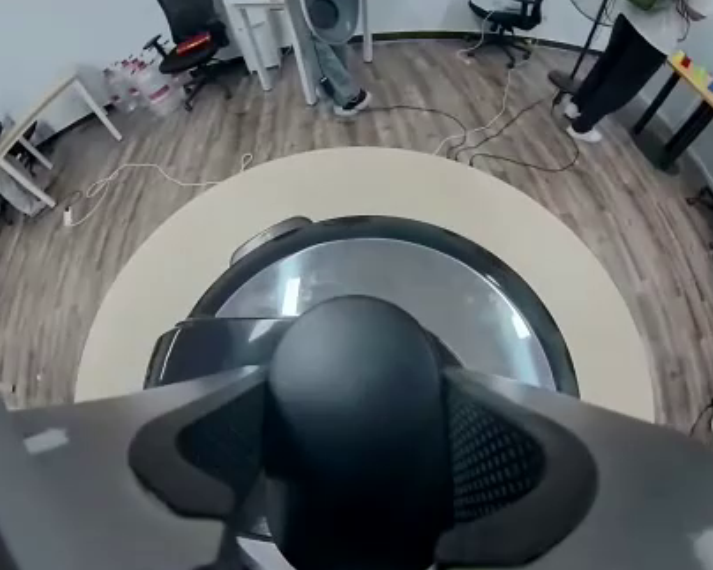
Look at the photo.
### What's the camera's distance to point x=503, y=136? No need to be exact. Say it as you would aloud.
one hundred forty-five centimetres

### What's the camera's distance to point x=161, y=45? No need to be exact. Say it as you would aloud.
one hundred forty-five centimetres

### What's the camera's distance to point x=242, y=97? No need to be exact. Say it as you would aloud.
one hundred eighty-two centimetres

### What's the camera's distance to point x=553, y=147? No need to be exact. Say it as you would aloud.
one hundred forty centimetres

### What's the camera's distance to point x=468, y=230? No need to be exact. Say it as you would aloud.
forty-three centimetres

### What's the camera's distance to point x=170, y=186? No need to be exact. Say it as you would aloud.
one hundred fifty-five centimetres

